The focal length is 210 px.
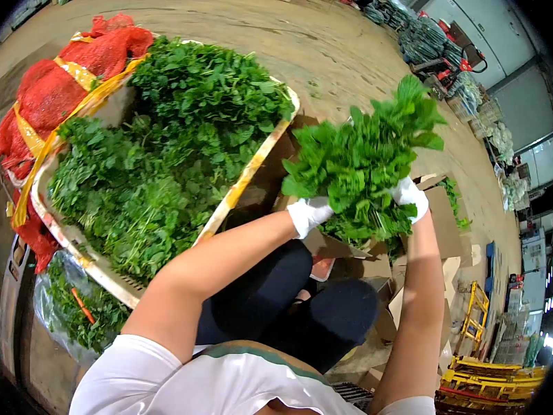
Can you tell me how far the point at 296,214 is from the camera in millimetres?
310

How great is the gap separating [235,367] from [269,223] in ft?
0.639

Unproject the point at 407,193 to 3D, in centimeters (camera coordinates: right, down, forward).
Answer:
(20.7, -2.4, 28.7)

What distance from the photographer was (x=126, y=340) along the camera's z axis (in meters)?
0.122

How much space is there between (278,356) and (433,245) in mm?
288

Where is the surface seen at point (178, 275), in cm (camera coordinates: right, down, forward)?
(-12.1, 8.4, 23.4)

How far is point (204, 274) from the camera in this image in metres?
0.248

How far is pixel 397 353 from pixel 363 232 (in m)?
0.214

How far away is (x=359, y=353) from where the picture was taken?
767 millimetres

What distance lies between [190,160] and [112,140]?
0.217 meters

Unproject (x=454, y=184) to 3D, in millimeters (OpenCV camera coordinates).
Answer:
(617, -84, 535)

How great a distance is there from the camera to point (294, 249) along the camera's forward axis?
0.355 metres

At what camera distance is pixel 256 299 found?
34.2 centimetres

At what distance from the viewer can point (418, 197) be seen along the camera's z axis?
0.288 meters

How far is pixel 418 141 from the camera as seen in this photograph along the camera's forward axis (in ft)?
0.765

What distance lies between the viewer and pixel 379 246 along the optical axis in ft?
2.167
